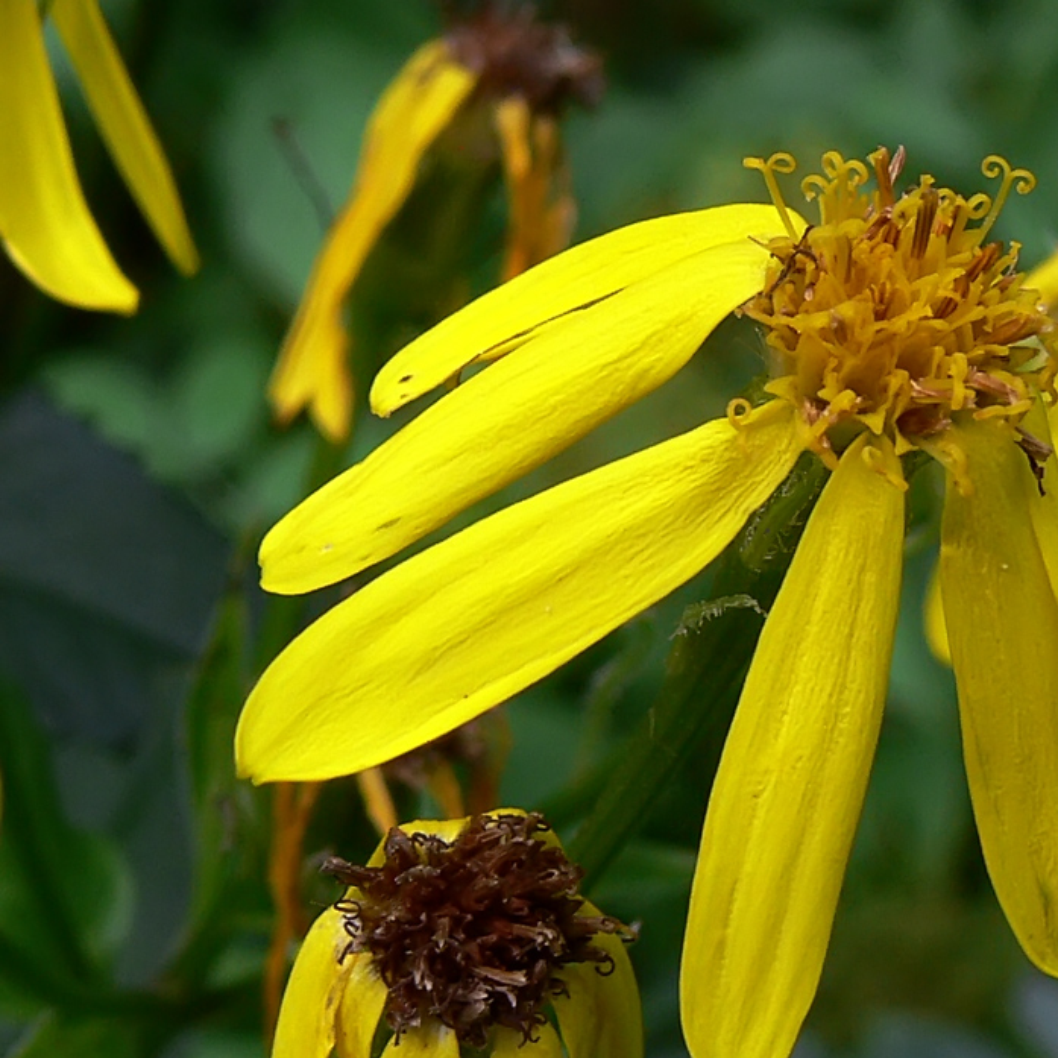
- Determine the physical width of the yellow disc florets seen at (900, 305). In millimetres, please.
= 13
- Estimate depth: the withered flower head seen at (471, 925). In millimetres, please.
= 111
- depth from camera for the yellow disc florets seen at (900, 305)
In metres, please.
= 0.118
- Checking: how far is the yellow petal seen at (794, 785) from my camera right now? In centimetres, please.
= 10.5
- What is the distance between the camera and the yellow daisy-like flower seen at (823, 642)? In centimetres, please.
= 10.7
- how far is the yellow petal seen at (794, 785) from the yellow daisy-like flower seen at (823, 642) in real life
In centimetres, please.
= 0.6
